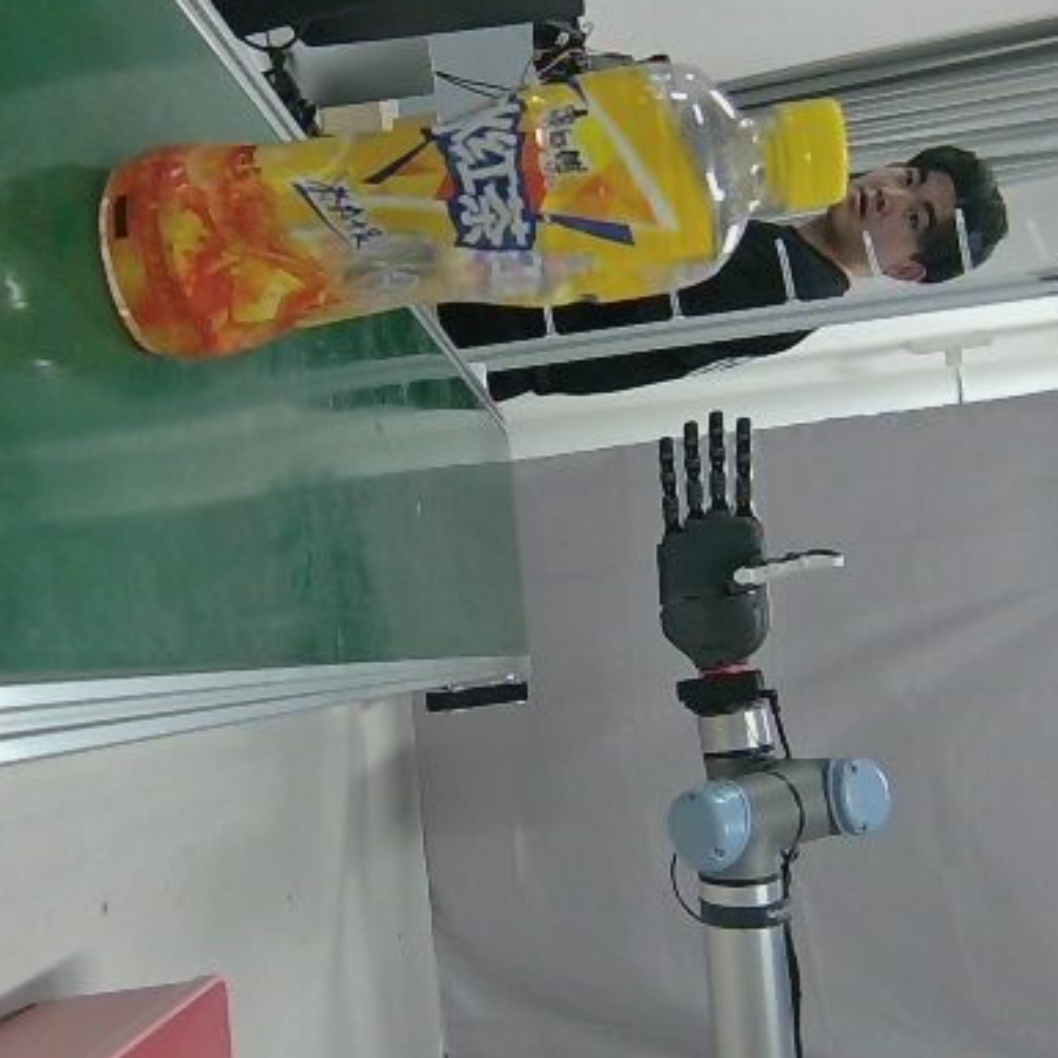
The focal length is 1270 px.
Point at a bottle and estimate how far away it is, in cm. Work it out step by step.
Position in the image: (614, 182)
Opposite edges: (462, 117), (491, 302)
Apparent span = sqrt((491 - 462)^2 + (302 - 117)^2) = 187 px
Actual span ≈ 5.6 cm
Depth = focal length * actual span / apparent span = 1270 * 5.6 / 187 = 38.0 cm
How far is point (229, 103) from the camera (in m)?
0.522
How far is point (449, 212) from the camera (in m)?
0.373
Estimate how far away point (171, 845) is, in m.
0.893
